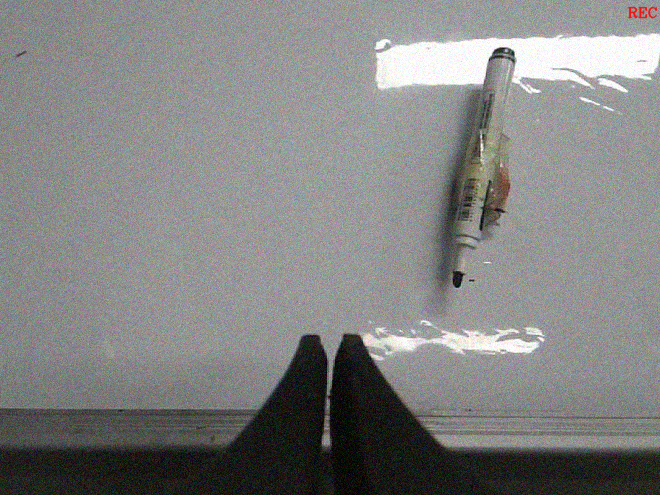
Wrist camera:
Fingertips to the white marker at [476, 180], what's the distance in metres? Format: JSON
{"value_m": 0.176}
